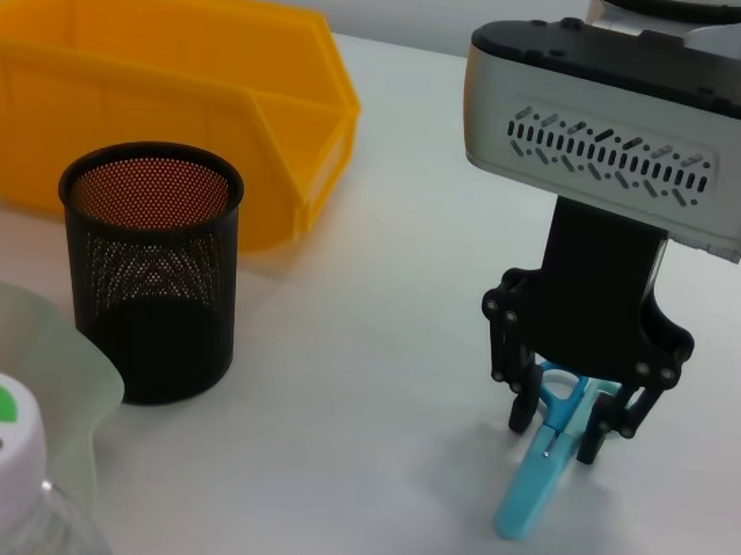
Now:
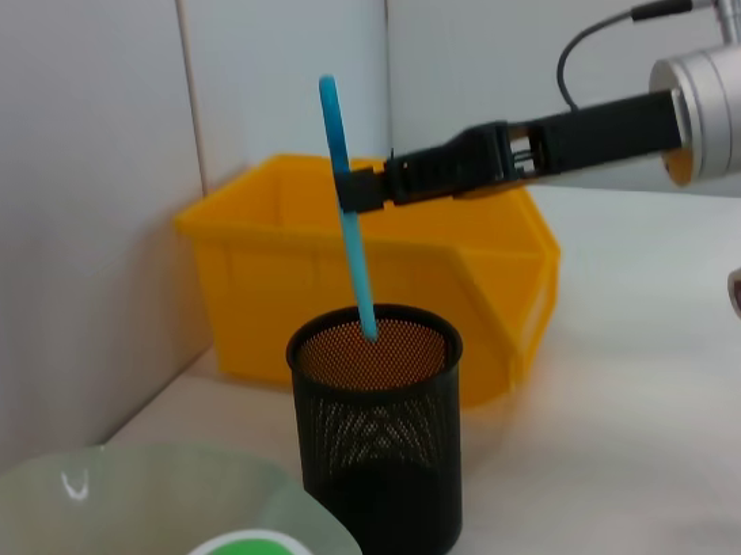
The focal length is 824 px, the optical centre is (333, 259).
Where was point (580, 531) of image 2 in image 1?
[339, 368]
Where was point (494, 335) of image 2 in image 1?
[282, 184]
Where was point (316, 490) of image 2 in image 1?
[87, 325]
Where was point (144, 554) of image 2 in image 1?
out of view
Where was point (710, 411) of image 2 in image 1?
[470, 268]
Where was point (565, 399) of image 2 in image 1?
[345, 249]
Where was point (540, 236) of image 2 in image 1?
[341, 90]
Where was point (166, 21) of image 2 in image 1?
out of view
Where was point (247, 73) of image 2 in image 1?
out of view
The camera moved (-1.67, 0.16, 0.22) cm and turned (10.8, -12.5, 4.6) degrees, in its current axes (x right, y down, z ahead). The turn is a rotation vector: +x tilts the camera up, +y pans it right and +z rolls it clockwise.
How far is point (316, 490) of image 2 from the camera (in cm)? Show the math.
Match in image 1: (87, 325)
Lens distortion: small
With the camera's turn undone = (87, 325) rotated by (-10.8, 12.5, -4.6) degrees = (281, 493)
Disparity in x = 281 − 316 = -35 px
Pixels from centre = 281 − 333 = -52 px
Depth = (focal length × move right − pixels from centre × move ahead) / disparity = (824 × (-1.67) − (-52) × 0.22) / (-35) = (-1376.08 − (-11.44)) / (-35) = -1364.64 / (-35) = 39.0 cm
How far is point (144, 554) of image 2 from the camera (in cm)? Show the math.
Match in image 1: out of view, so can't triangulate
Depth by eye ≈ 39.7 cm
